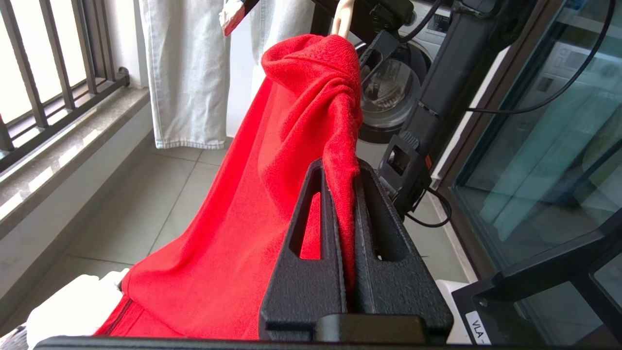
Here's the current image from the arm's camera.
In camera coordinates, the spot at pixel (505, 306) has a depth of 29.2 cm.
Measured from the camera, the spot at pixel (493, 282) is 29.4 cm away.
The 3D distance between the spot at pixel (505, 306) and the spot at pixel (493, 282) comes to 2.4 cm.
